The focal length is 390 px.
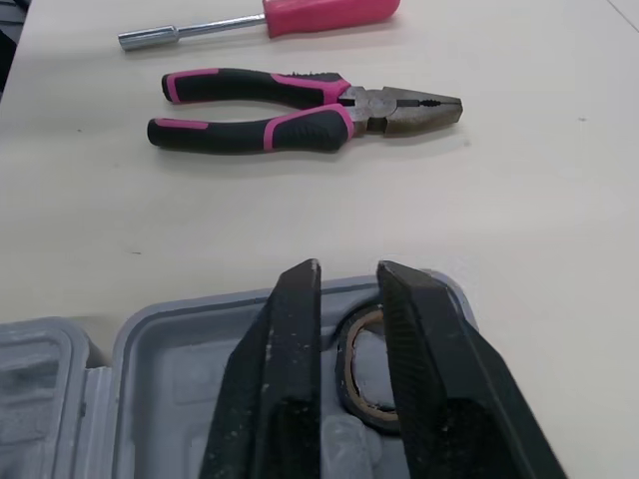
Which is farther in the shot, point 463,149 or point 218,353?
point 463,149

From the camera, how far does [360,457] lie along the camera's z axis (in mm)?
118

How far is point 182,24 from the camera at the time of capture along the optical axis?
251mm

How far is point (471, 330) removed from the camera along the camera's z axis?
7.0cm

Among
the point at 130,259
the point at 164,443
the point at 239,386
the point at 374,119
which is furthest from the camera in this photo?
the point at 374,119

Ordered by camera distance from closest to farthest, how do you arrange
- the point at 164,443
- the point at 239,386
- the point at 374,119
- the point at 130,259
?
the point at 239,386
the point at 164,443
the point at 130,259
the point at 374,119

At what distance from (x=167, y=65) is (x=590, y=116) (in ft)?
0.80

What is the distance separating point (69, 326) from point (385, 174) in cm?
14.3

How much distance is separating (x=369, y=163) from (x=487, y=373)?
0.14m

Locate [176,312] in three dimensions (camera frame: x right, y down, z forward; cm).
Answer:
(-4.8, 2.4, 13.1)

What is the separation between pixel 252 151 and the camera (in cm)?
18.9

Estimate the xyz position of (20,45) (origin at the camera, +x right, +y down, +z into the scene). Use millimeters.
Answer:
(-188, -124, 243)

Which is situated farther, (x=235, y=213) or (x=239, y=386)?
(x=235, y=213)

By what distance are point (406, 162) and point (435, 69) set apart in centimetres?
7.8

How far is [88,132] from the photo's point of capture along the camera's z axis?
0.666 feet

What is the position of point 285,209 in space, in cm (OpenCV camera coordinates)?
(-1.6, -1.5, 17.7)

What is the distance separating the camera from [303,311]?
0.236ft

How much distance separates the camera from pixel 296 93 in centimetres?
20.0

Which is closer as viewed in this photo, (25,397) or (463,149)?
(25,397)

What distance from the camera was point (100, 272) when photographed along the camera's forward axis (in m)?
0.16

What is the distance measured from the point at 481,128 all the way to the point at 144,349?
0.19m

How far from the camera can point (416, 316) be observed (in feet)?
0.23

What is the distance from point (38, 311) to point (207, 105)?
0.417 feet
